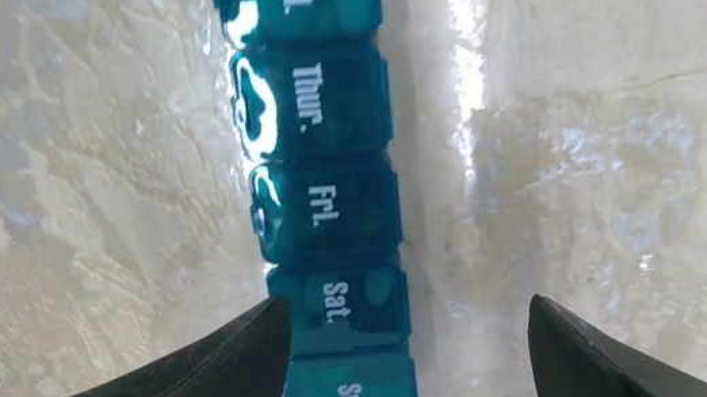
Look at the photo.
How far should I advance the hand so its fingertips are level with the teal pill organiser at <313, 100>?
The teal pill organiser at <313, 100> is 3.4 cm ahead.

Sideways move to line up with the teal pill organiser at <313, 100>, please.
Approximately 2.4 cm left.

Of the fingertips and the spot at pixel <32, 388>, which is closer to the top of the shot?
The fingertips are closer to the top edge than the spot at pixel <32, 388>.

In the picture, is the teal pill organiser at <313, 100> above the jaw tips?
Yes.

